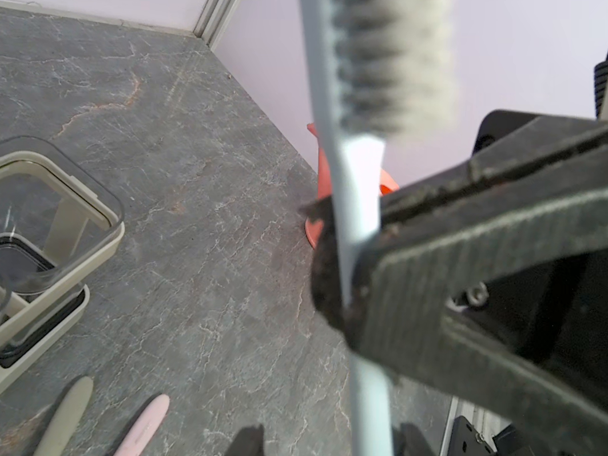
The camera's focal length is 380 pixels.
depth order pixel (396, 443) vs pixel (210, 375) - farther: pixel (210, 375)
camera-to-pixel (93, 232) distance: 26.2 centimeters
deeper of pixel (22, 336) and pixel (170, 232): pixel (170, 232)
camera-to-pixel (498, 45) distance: 56.7 centimeters
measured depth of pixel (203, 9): 73.4 centimeters
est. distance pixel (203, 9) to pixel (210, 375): 64.8 centimeters
